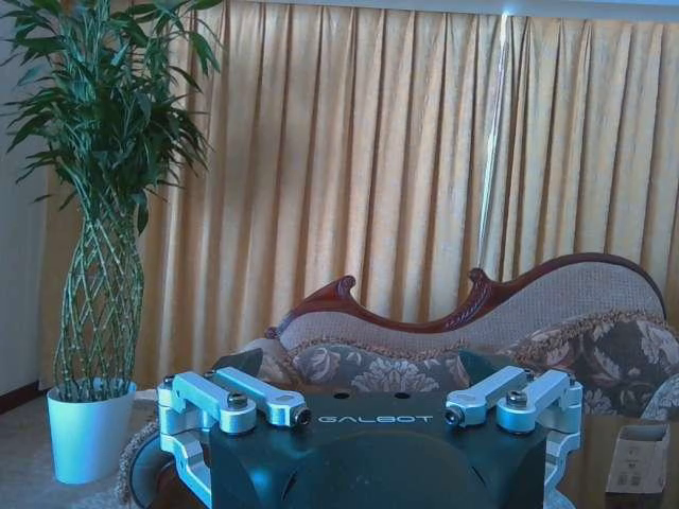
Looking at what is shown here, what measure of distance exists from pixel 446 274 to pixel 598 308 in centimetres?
77.8

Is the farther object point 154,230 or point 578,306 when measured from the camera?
point 154,230

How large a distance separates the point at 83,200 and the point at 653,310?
2.362 m

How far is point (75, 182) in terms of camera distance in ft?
5.546

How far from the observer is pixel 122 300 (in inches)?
68.30

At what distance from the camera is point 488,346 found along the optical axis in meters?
1.707

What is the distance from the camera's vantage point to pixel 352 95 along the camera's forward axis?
2314 mm

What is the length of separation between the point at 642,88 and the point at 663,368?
1.623 meters

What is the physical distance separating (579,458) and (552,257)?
2066 mm

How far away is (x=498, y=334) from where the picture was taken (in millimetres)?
1728

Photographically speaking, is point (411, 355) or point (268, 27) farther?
point (268, 27)

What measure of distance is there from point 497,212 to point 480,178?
0.682 ft

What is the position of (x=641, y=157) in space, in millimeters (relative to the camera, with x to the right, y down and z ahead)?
(1637, -557, 2255)

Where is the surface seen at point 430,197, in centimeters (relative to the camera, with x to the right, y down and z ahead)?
(49.2, -34.1, 230.0)

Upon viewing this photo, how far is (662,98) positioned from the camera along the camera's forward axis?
7.359ft

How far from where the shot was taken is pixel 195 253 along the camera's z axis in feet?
7.782

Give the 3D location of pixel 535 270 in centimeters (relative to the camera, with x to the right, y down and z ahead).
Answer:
(83.9, 4.9, 179.7)

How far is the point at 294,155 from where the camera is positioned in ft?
7.674

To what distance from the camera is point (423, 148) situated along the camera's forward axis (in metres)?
2.293

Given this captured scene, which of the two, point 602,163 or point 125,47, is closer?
point 125,47

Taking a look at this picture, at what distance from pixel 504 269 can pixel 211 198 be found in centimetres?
168.5
